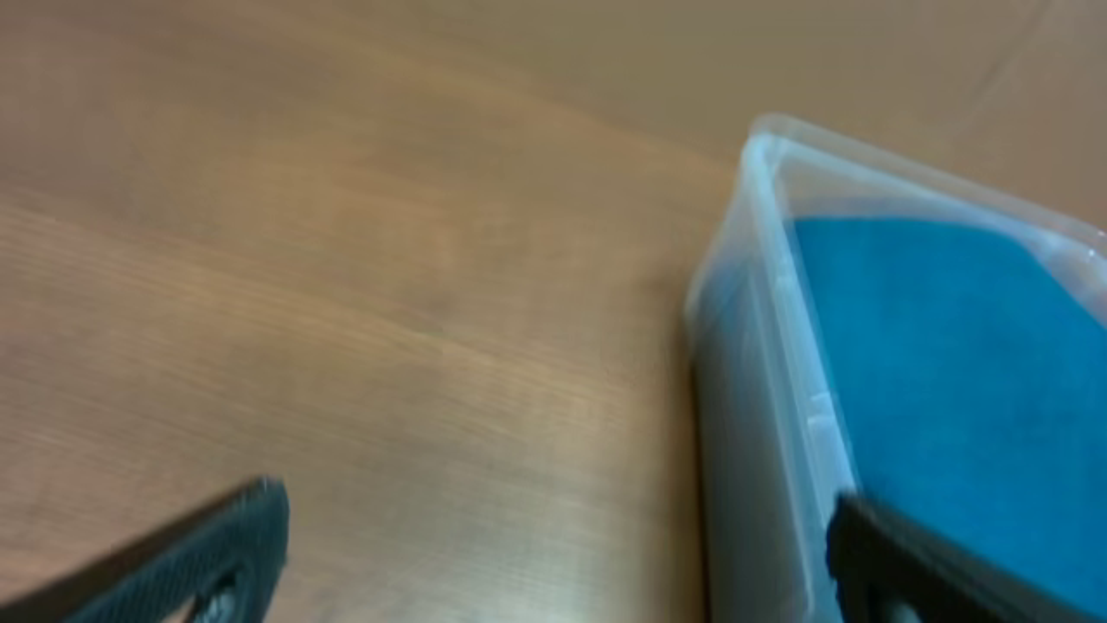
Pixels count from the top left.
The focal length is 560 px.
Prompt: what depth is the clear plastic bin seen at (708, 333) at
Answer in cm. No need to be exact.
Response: The camera is 37 cm from the clear plastic bin seen at (708, 333).

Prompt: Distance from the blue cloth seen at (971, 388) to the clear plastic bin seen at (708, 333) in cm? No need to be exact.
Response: 15 cm

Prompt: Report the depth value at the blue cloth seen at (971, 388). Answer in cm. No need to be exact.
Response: Somewhere near 26 cm.

